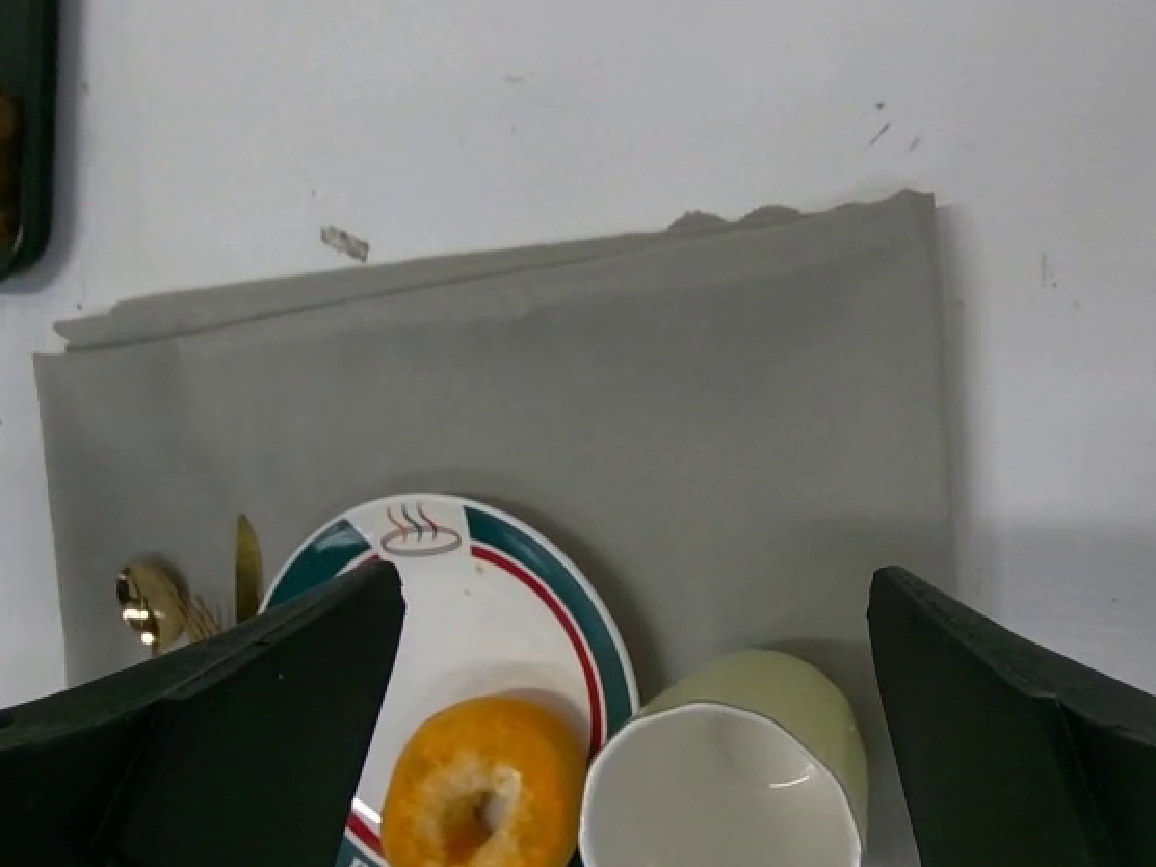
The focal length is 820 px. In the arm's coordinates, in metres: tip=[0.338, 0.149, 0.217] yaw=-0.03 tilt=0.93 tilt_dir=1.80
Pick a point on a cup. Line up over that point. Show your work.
Cup: pixel (724, 797)
Going straight down, the gripper lands at: (802, 534)
Error right in the image ≈ -0.014 m
Error up in the image ≈ -0.086 m
Image right, in the arm's axes = (cos(yaw), sin(yaw)) = (cos(-0.03), sin(-0.03)) = (1.000, -0.030)
Image up, in the arm's axes = (-sin(yaw), cos(yaw)) = (0.030, 1.000)
Move = error right * image right + error up * image up = -0.014 * (1.000, -0.030) + (-0.086) * (0.030, 1.000) = (-0.017, -0.086) m
Target = tip + move = (0.338, 0.149) + (-0.017, -0.086) = (0.321, 0.063) m
Distance to move = sqrt((-0.017)^2 + (-0.086)^2) = 0.088 m
Lined up before the move (within 0.02 m)? 0.088 >= 0.02, so no
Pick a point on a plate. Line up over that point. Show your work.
Plate: pixel (504, 618)
Going straight down, the gripper lands at: (802, 534)
Error right in the image ≈ -0.133 m
Error up in the image ≈ -0.041 m
Image right, in the arm's axes = (cos(yaw), sin(yaw)) = (cos(-0.03), sin(-0.03)) = (1.000, -0.030)
Image up, in the arm's axes = (-sin(yaw), cos(yaw)) = (0.030, 1.000)
Move = error right * image right + error up * image up = -0.133 * (1.000, -0.030) + (-0.041) * (0.030, 1.000) = (-0.134, -0.037) m
Target = tip + move = (0.338, 0.149) + (-0.134, -0.037) = (0.204, 0.112) m
Distance to move = sqrt((-0.134)^2 + (-0.037)^2) = 0.139 m
Lined up before the move (within 0.02 m)? 0.139 >= 0.02, so no
